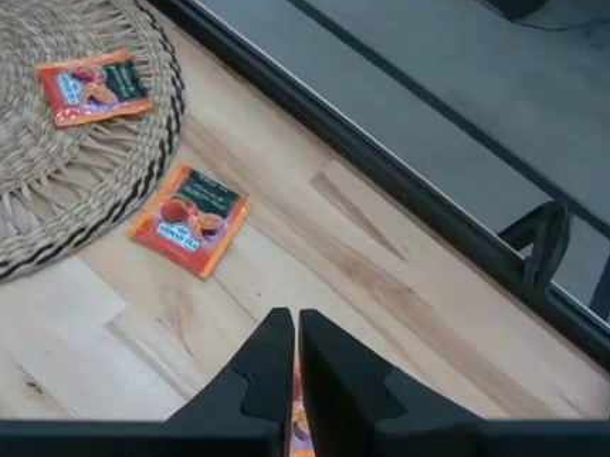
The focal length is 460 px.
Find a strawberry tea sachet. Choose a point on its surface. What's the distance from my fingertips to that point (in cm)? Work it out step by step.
Where the fingertips would meet: at (300, 325), depth ~ 10.9 cm
Strawberry tea sachet: at (94, 85), depth ~ 36.7 cm
Forward = object depth - fingertip depth = 36.7 - 10.9 = 25.8 cm
Right of the fingertips ~ -13.9 cm
Down from the fingertips ~ -14.7 cm
Total distance = sqrt(forward**2 + right**2 + down**2) = sqrt(25.8**2 + (-13.9)**2 + (-14.7)**2) = 32.8 cm
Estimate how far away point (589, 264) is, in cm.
168.6
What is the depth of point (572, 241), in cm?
171.6
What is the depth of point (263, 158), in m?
0.392
